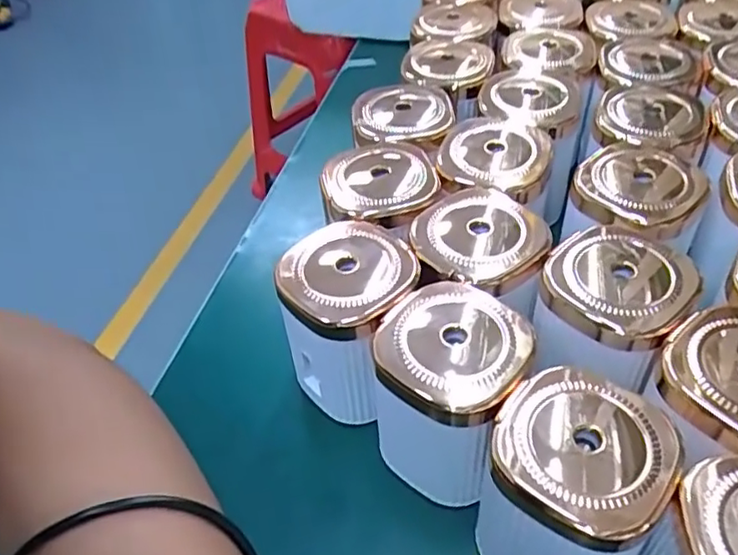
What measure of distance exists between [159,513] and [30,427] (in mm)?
58

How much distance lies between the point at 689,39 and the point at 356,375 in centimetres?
30.8

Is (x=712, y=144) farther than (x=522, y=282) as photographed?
Yes

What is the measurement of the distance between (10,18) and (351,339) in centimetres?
217.7

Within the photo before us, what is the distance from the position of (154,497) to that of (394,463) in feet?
0.35

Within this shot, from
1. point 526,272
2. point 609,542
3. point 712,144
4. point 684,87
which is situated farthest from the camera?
point 684,87

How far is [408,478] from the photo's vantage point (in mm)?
273

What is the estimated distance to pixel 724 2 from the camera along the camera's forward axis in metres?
0.44

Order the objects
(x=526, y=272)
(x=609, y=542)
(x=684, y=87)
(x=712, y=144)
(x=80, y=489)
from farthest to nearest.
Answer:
(x=684, y=87) > (x=712, y=144) > (x=526, y=272) > (x=80, y=489) > (x=609, y=542)

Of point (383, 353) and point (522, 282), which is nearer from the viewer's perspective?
point (383, 353)

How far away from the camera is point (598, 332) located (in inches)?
9.82

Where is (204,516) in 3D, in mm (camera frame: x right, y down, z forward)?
(-56, 81, 216)

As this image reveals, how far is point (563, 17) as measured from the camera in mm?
428

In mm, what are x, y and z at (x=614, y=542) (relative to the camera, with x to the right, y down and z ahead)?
(72, 78, 186)

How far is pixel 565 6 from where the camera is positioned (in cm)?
42.6

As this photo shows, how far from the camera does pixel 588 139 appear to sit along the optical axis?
338 mm

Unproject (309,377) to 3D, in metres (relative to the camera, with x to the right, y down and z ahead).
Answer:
(-0.028, 0.047, 0.300)

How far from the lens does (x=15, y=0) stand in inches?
74.78

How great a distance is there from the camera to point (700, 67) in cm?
35.6

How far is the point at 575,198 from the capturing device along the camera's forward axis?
300mm

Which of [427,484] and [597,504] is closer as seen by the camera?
[597,504]

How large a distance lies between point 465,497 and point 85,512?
5.55 inches

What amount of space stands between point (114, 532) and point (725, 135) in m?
0.33
